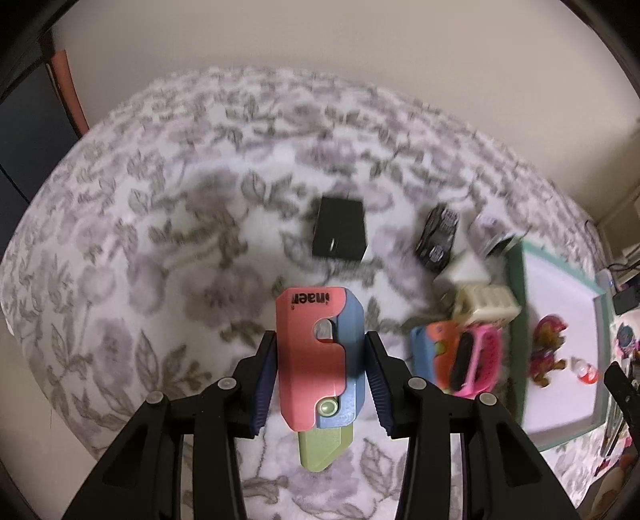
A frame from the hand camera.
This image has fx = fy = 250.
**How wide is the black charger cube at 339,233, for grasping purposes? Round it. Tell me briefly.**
Probably around 4 centimeters.

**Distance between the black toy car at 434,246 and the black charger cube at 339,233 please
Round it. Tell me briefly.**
Best guess: 9 centimeters.

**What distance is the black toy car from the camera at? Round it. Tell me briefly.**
Maybe 21 centimeters.

